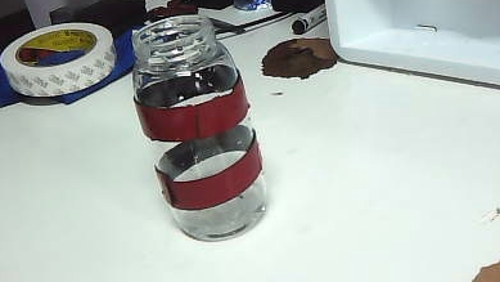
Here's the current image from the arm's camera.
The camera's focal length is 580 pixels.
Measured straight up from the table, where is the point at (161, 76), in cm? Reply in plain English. Its height is 11.2 centimetres.
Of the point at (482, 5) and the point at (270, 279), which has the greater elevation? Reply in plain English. It's the point at (482, 5).
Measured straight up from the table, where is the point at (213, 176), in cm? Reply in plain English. Its height is 5.1 centimetres.
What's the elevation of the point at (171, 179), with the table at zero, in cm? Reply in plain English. Its height is 5.0 centimetres.
